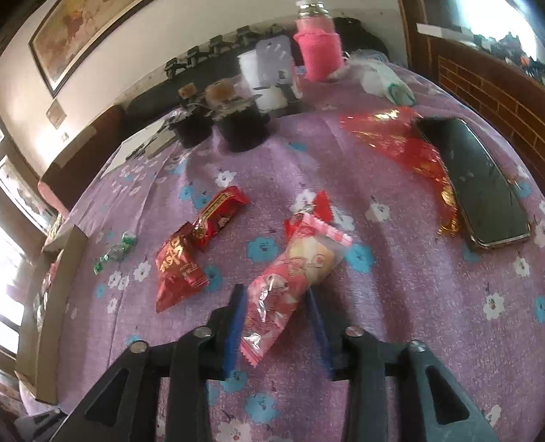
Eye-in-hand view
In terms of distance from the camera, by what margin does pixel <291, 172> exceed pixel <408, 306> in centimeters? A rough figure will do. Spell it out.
Ten centimetres
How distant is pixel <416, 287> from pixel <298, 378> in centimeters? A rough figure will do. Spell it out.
Nine centimetres
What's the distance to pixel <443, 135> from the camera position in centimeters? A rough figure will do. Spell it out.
Sixteen centimetres
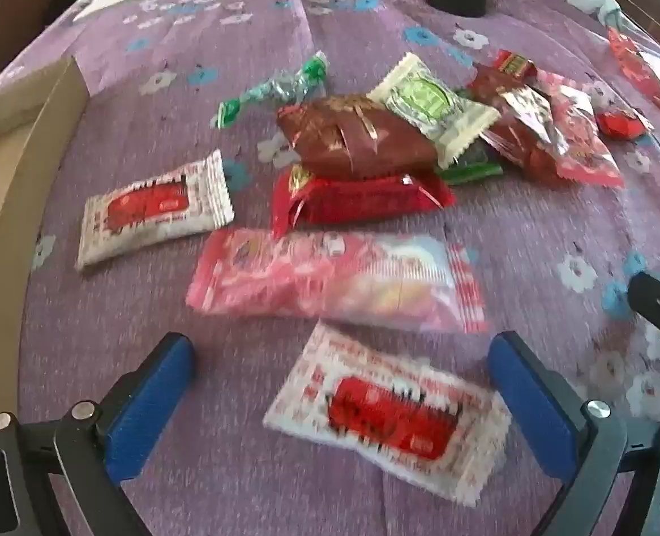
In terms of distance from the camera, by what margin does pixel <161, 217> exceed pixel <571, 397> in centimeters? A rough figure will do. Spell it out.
Six centimetres
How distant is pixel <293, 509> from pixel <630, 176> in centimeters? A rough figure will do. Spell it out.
Twenty-four centimetres
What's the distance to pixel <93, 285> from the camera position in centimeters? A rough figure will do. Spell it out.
Thirteen centimetres
